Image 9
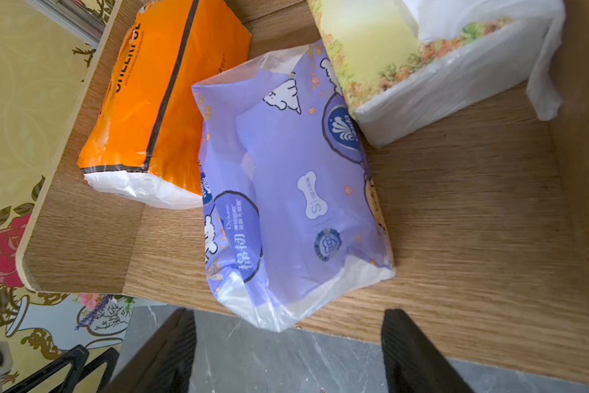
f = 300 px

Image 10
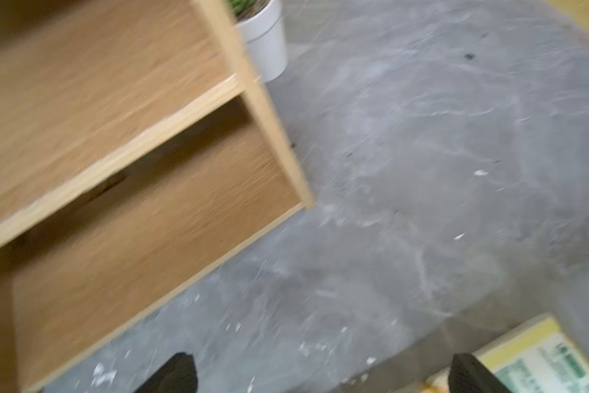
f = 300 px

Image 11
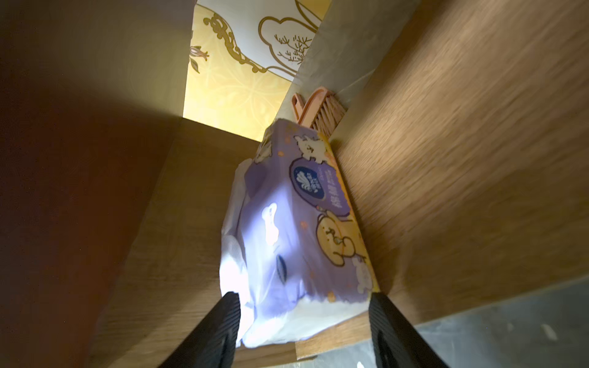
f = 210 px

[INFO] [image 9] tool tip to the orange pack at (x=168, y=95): 15cm
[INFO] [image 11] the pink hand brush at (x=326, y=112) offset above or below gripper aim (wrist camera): Up: 5cm
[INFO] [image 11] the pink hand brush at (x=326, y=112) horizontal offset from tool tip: Right: 3cm
